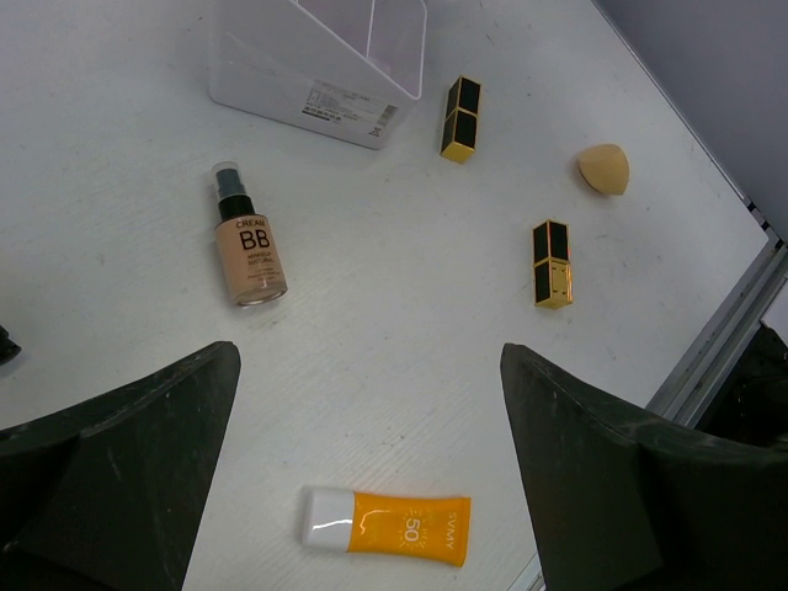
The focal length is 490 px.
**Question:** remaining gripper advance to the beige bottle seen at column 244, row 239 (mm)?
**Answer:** 141 mm

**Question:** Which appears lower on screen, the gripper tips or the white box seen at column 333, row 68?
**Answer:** the gripper tips

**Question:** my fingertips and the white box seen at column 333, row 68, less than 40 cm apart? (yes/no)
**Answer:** yes

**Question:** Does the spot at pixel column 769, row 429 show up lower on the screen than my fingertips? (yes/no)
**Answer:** yes

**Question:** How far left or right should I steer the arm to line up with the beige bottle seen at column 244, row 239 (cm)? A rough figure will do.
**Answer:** left: 8 cm

